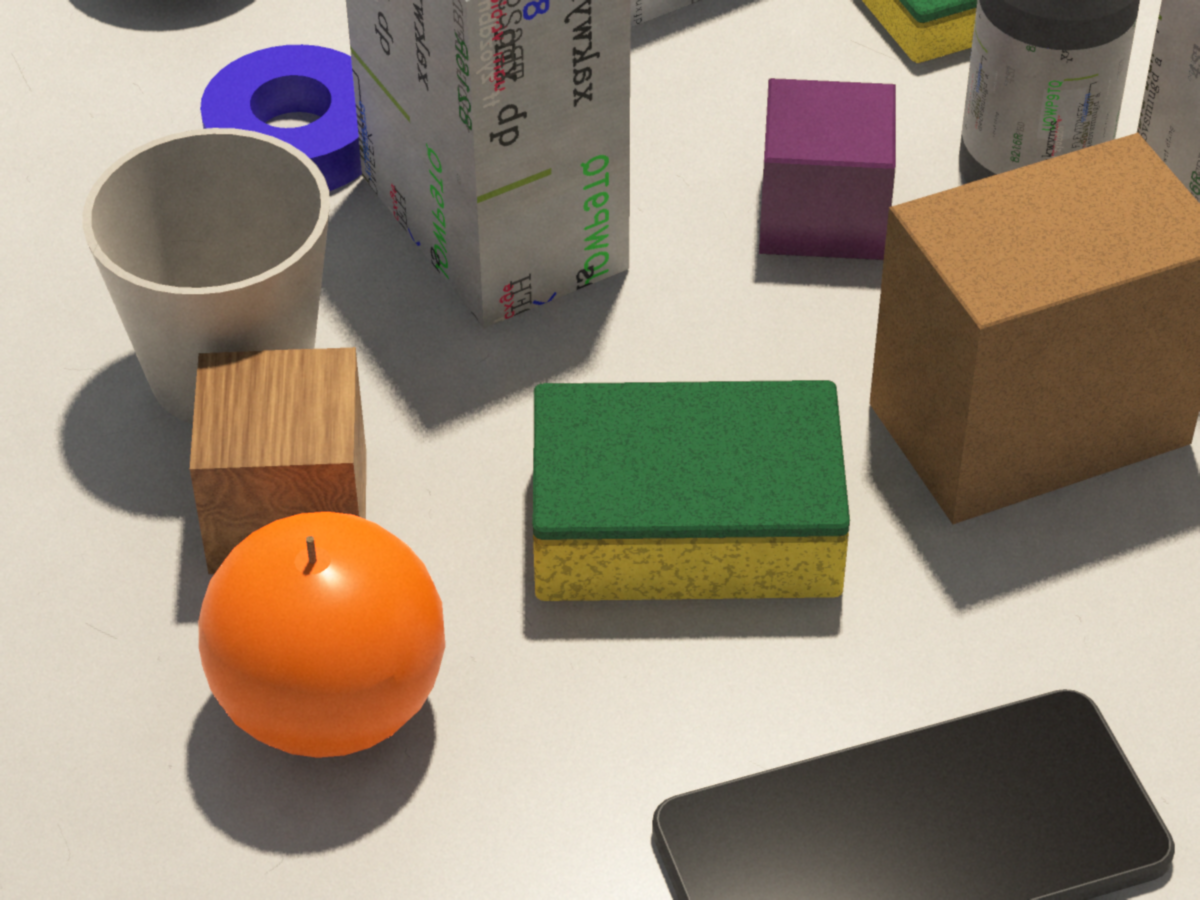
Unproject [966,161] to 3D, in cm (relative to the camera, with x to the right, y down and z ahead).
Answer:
(14.2, -11.2, 102.1)

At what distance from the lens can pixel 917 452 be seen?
916 mm

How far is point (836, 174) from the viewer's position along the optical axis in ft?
3.167

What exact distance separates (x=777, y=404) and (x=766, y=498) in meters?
0.043

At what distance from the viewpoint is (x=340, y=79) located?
1.041 m

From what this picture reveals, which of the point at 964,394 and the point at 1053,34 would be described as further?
the point at 1053,34

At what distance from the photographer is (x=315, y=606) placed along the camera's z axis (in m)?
0.794

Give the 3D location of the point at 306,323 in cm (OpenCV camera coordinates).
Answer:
(-10.2, -4.4, 91.9)

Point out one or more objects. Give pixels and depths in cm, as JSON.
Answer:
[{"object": "box", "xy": [1040, 326], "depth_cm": 84.8}, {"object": "phone", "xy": [929, 816], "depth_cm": 81.5}]

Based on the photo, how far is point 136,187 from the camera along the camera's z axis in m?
0.926

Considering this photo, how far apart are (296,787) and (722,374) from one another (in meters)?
0.230

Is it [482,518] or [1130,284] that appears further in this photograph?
[482,518]

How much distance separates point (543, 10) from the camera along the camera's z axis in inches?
34.72

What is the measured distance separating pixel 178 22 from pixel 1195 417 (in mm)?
453

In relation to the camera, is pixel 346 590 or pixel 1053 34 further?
pixel 1053 34

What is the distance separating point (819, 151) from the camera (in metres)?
0.966

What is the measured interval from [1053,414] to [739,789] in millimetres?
172

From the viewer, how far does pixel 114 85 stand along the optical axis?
1.069m
